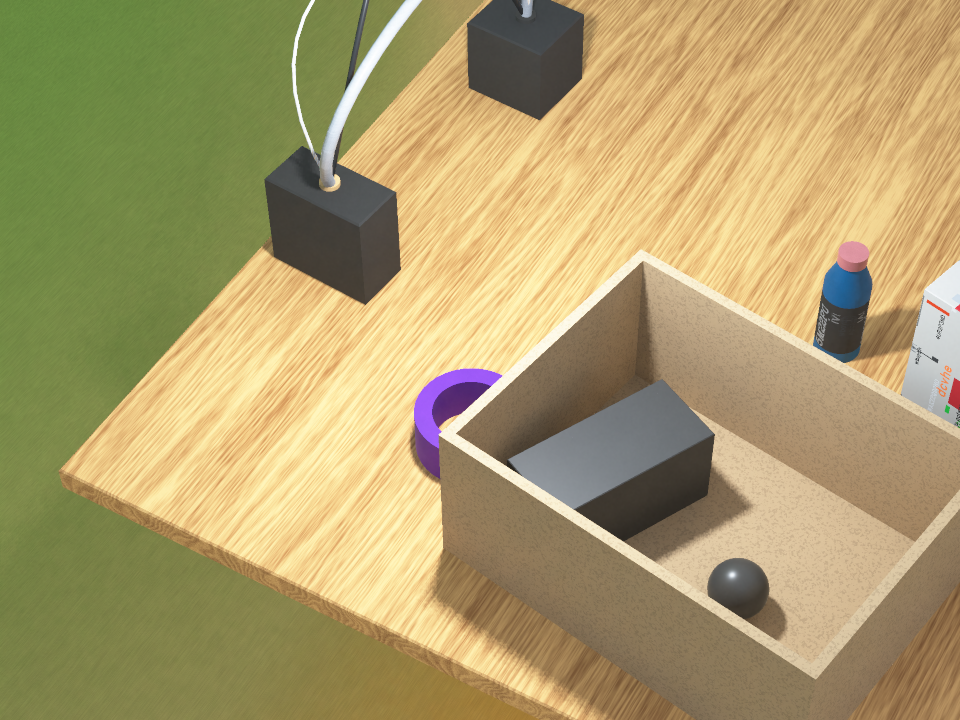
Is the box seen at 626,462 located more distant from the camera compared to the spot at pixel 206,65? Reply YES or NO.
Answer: NO
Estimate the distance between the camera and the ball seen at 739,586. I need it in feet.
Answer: 5.9
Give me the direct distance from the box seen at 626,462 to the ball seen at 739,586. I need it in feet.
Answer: 0.5
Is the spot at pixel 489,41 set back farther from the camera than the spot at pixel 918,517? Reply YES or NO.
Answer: YES
